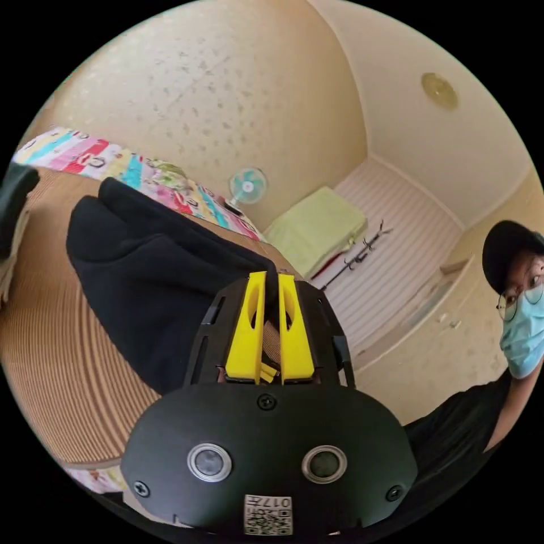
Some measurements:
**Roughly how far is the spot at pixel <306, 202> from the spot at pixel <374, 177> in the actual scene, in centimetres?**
The distance is about 165.1 cm.

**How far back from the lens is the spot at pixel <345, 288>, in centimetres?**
Roughly 276.1 cm from the viewpoint.

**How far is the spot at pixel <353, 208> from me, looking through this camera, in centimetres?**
It's about 246.3 cm away.

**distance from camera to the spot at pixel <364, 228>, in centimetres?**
About 250.0 cm from the camera.

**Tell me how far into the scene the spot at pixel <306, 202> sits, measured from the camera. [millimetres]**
That's 2717 mm.

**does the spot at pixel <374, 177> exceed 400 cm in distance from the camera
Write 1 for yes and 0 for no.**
0

